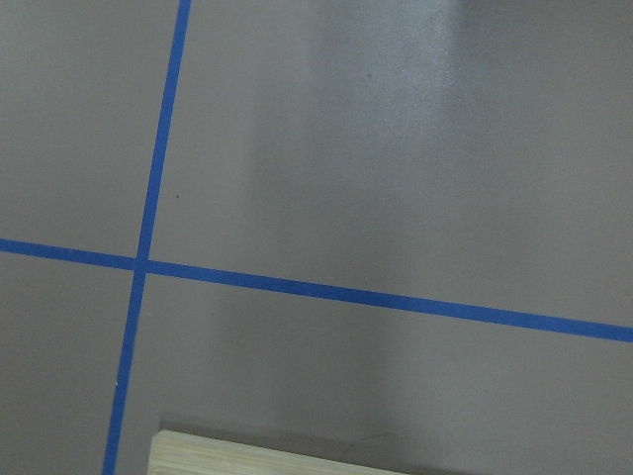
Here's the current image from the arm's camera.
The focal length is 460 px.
> Distance from the point at [145, 58] to the point at [38, 47], in centimeters?
9.8 centimeters
> How far is the point at [332, 414] to the point at [563, 84], in centimeters?
29.2 centimeters
> What's the depth to the point at [45, 326], in centimeters?
36.5 centimeters
